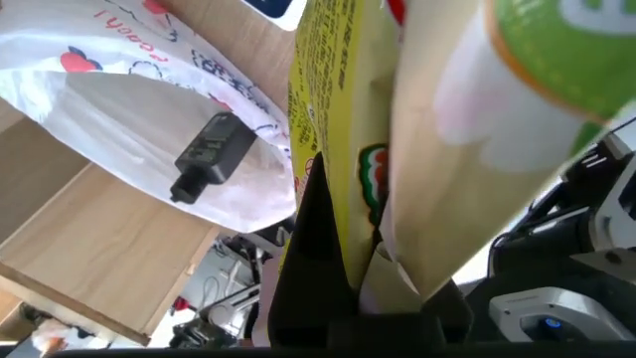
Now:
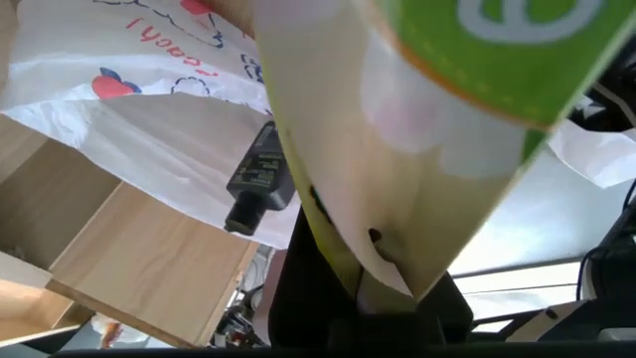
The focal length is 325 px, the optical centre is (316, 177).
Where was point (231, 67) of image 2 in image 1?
[181, 56]
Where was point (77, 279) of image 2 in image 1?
[24, 262]
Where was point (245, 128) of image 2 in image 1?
[198, 118]
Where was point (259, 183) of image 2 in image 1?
[203, 159]
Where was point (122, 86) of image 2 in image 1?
[87, 62]
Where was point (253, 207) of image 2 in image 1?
[197, 179]
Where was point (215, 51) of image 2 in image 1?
[169, 43]
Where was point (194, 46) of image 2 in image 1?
[150, 37]
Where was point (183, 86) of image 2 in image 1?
[139, 68]
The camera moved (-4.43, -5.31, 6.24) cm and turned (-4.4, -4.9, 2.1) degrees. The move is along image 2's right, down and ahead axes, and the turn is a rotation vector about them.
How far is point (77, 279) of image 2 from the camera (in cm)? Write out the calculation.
Same point in image 1: (24, 262)
Lens distortion: small
Corrected for the turn = (24, 262) rotated by (4.4, 4.9, -2.1) degrees = (78, 240)
Shift in y = 240 − 279 = -39 px
Pixels from centre = 240 − 177 = 63 px
Depth = (focal length × move down − pixels from centre × move ahead) ÷ shift = (325 × (-5.31) − 63 × 6.24) ÷ (-39) = (-1725.75 − 393.12) ÷ (-39) = -2118.87 ÷ (-39) = 54.3 cm
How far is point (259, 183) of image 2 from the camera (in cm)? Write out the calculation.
Same point in image 1: (203, 159)
Lens distortion: small
Corrected for the turn = (203, 159) rotated by (4.4, 4.9, -2.1) degrees = (232, 138)
Shift in y = 138 − 183 = -45 px
Pixels from centre = 138 − 177 = -39 px
Depth = (focal length × move down − pixels from centre × move ahead) ÷ shift = (325 × (-5.31) − (-39) × 6.24) ÷ (-45) = (-1725.75 − (-243.36)) ÷ (-45) = -1482.39 ÷ (-45) = 32.9 cm
